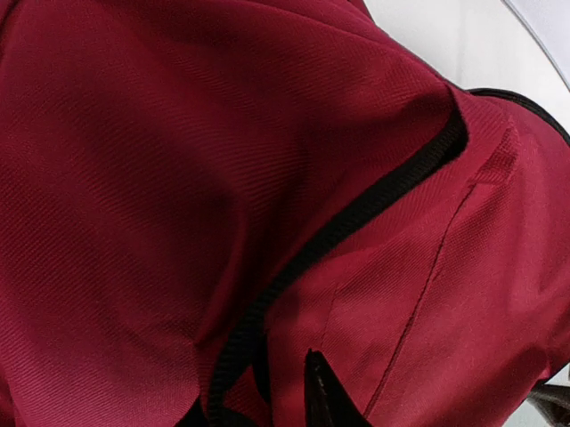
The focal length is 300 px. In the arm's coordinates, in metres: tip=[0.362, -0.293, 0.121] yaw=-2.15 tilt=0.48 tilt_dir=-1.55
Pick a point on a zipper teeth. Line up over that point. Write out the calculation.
Zipper teeth: at (234, 359)
Going straight down, the gripper lands at: (273, 354)
Error right in the picture ≈ -0.017 m
Error up in the picture ≈ 0.011 m
Picture right, in the arm's axes = (cos(yaw), sin(yaw)) = (cos(-2.15), sin(-2.15)) = (-0.547, -0.837)
Picture up, in the arm's axes = (-sin(yaw), cos(yaw)) = (0.837, -0.547)
Move = error right × picture right + error up × picture up = -0.017 × (-0.547, -0.837) + 0.011 × (0.837, -0.547) = (0.019, 0.008) m
Goal = tip + move = (0.362, -0.293) + (0.019, 0.008) = (0.381, -0.285) m
Distance to move = √(0.019² + 0.008²) = 0.021 m
Lined up before moving (within 0.02 m)? 0.021 ≥ 0.02, so no
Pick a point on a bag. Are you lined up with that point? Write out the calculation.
Bag: at (246, 186)
Going straight down, the gripper lands at: (273, 354)
Error right in the picture ≈ -0.004 m
Error up in the picture ≈ 0.058 m
Picture right, in the arm's axes = (cos(yaw), sin(yaw)) = (cos(-2.15), sin(-2.15)) = (-0.547, -0.837)
Picture up, in the arm's axes = (-sin(yaw), cos(yaw)) = (0.837, -0.547)
Move = error right × picture right + error up × picture up = -0.004 × (-0.547, -0.837) + 0.058 × (0.837, -0.547) = (0.051, -0.028) m
Goal = tip + move = (0.362, -0.293) + (0.051, -0.028) = (0.413, -0.321) m
Distance to move = √(0.051² + (-0.028)²) = 0.058 m
Lined up (within 0.02 m)? 0.058 ≥ 0.02, so no
